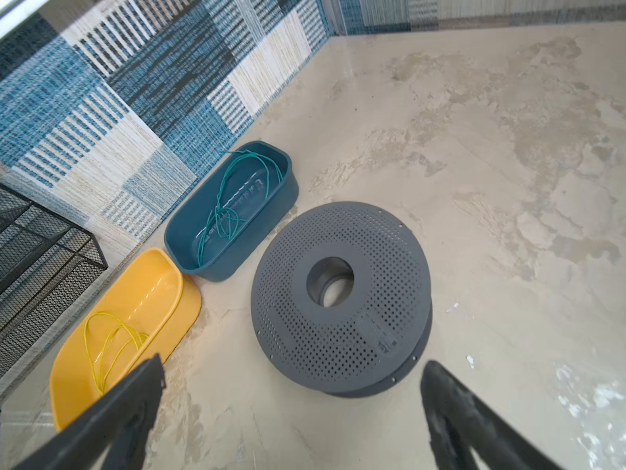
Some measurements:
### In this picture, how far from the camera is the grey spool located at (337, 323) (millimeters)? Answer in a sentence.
Measured from the camera, the grey spool located at (337, 323) is 268 mm away.

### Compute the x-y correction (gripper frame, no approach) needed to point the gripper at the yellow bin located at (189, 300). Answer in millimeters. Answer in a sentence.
The alignment correction needed for the yellow bin located at (189, 300) in the gripper frame is 150 mm left and 194 mm down.

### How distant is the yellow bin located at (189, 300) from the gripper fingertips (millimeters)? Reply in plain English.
Straight-line range from the fingertips to the yellow bin located at (189, 300): 355 mm.

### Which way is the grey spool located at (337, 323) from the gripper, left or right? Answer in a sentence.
In the photo, the grey spool located at (337, 323) is found to the right of the gripper.

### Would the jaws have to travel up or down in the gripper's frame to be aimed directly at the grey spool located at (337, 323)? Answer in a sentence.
In the tool frame, the vertical direction toward the grey spool located at (337, 323) is down.

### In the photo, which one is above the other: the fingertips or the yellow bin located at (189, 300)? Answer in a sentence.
The yellow bin located at (189, 300) appears above the fingertips in the photo.

